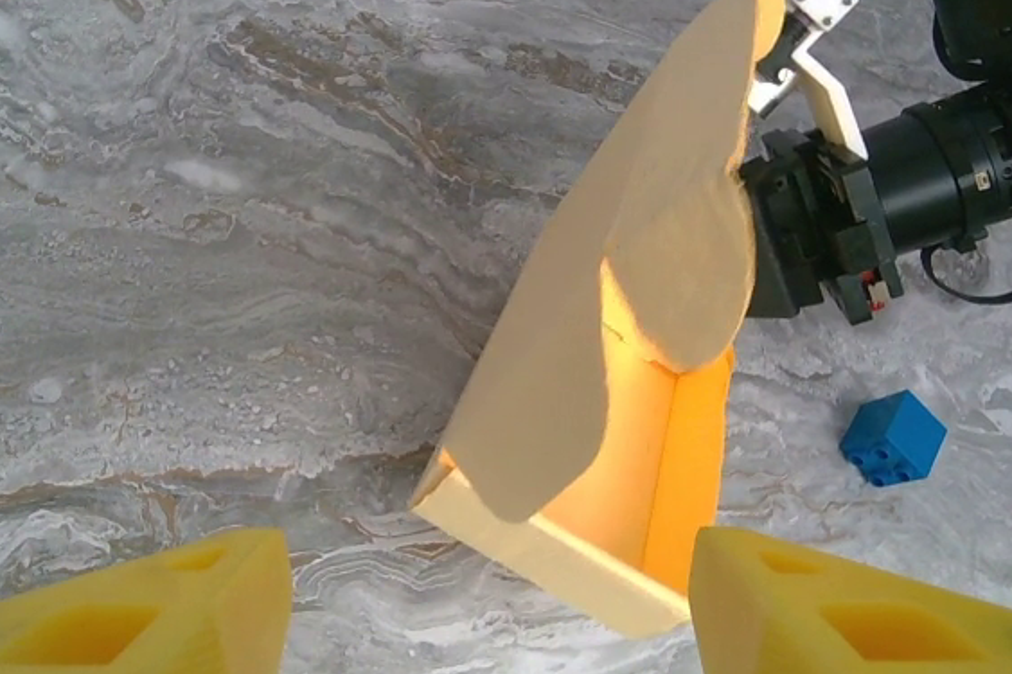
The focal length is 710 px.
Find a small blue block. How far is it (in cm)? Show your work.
Position in the image: (894, 441)
Edges: (859, 407), (928, 476)
Apparent span = sqrt((928 - 859)^2 + (476 - 407)^2) = 98 px
Physical span: about 5.0 cm
Depth = focal length * physical span / apparent span = 710 * 5.0 / 98 = 36.2 cm
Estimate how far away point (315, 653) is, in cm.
26.2
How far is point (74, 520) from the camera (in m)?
0.25
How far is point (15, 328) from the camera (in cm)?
26.9
